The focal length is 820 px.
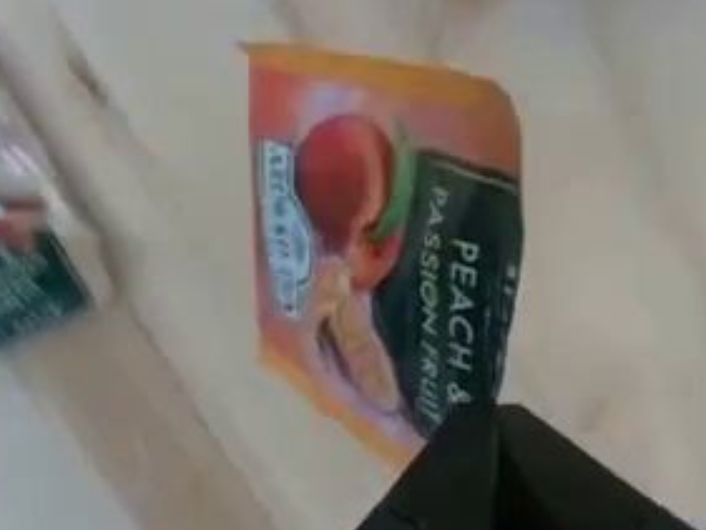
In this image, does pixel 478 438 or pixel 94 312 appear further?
pixel 94 312

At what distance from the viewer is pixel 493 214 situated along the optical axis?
0.117m

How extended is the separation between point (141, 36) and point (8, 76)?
3.7 centimetres

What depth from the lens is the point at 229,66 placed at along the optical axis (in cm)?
22.0

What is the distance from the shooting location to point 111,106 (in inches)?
8.78

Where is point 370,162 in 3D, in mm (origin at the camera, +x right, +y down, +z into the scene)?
(3, -16, 130)

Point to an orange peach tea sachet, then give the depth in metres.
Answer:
[390, 234], 0.128 metres

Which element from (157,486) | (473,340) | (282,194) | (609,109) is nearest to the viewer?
(473,340)

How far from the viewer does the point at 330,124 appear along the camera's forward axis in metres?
0.135

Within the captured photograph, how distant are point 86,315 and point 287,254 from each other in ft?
0.353

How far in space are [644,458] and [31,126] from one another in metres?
0.197

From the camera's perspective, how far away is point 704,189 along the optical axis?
8.73 inches

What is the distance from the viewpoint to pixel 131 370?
0.777 ft

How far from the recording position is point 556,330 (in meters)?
0.231

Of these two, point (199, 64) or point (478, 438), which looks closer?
point (478, 438)

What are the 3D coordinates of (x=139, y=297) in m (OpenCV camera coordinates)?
(-0.059, 0.009, 0.233)

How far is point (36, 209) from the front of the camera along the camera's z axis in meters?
0.226

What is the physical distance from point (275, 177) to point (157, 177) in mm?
89
